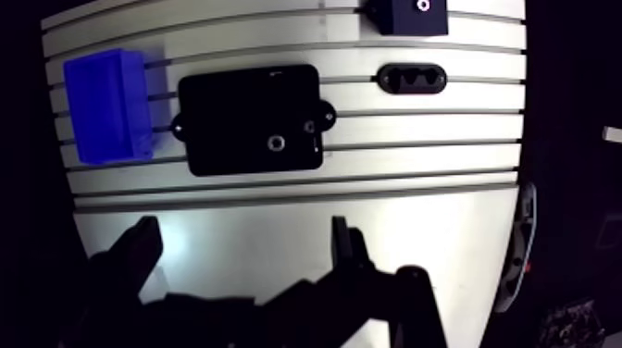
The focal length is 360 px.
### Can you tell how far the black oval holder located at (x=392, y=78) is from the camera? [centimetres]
47 cm.

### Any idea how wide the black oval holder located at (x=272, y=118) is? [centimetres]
15 cm.

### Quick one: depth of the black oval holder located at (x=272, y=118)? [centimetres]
50 cm.

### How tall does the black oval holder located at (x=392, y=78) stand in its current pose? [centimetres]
3 cm.

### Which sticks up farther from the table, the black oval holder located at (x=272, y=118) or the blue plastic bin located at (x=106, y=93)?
The blue plastic bin.

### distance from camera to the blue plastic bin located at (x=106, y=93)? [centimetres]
48 cm.

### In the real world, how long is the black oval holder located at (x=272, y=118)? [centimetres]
24 cm.

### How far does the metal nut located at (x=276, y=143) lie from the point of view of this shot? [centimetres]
51 cm.

